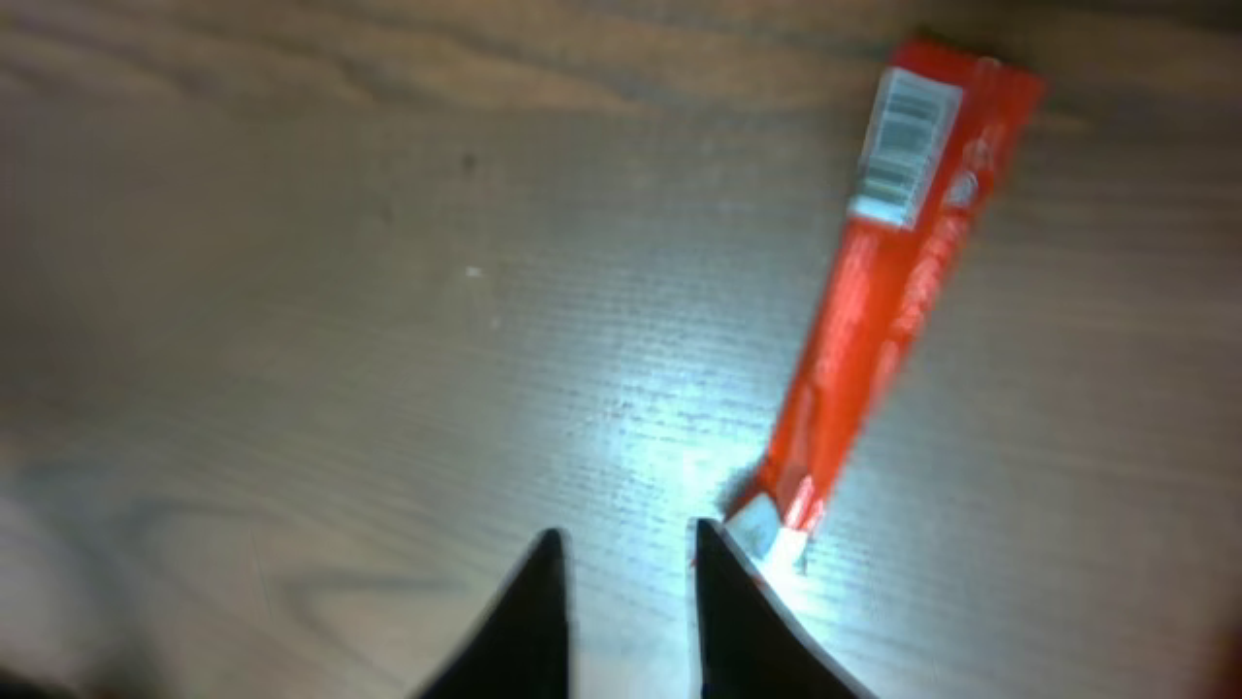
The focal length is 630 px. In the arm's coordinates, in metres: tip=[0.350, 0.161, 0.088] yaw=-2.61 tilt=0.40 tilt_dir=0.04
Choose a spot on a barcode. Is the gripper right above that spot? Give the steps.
Barcode: at (916, 103)
Going straight down, the gripper lands at: (735, 386)
Error right in the image ≈ 0.041 m
Error up in the image ≈ 0.077 m
Image right, in the arm's axes = (cos(yaw), sin(yaw)) = (cos(-2.61), sin(-2.61)) = (-0.862, -0.507)
Image up, in the arm's axes = (-sin(yaw), cos(yaw)) = (0.507, -0.862)
Move = error right · image right + error up · image up = 0.041 · (-0.862, -0.507) + 0.077 · (0.507, -0.862) = (0.004, -0.087) m
Goal = tip + move = (0.350, 0.161) + (0.004, -0.087) = (0.354, 0.074) m
Length of the move = √(0.004² + (-0.087)²) = 0.087 m
Lined up (within 0.02 m)? 0.087 ≥ 0.02, so no
